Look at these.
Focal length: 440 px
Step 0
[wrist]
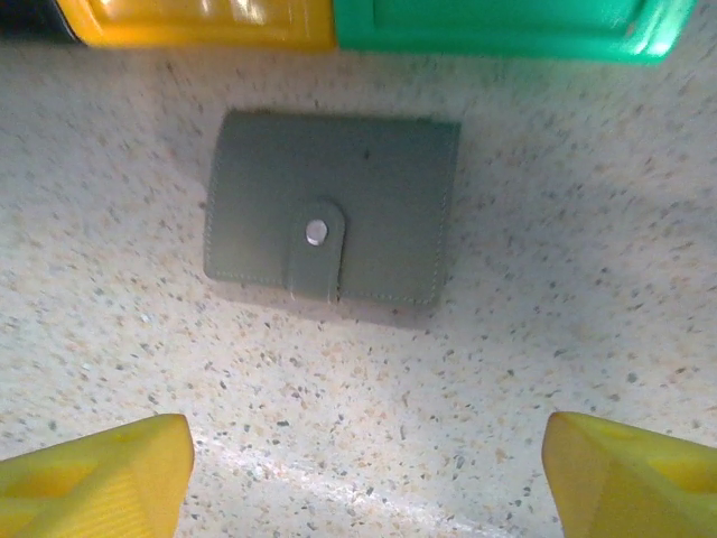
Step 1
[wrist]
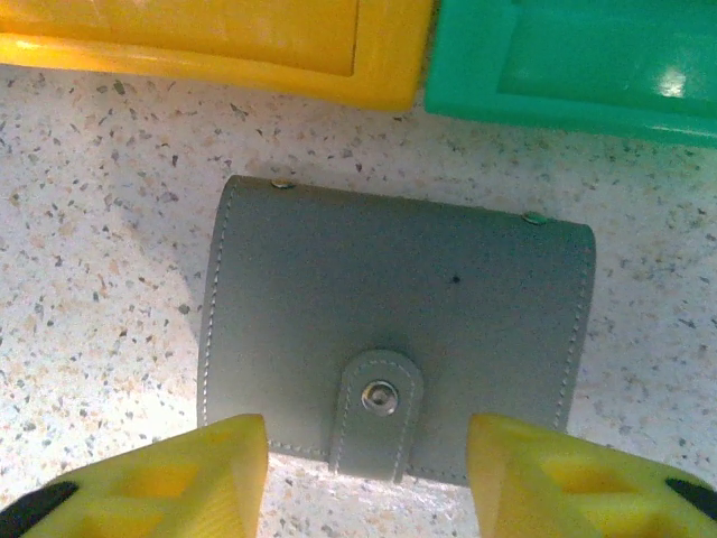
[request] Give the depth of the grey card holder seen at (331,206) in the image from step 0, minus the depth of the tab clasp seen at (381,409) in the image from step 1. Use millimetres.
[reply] 58 mm.
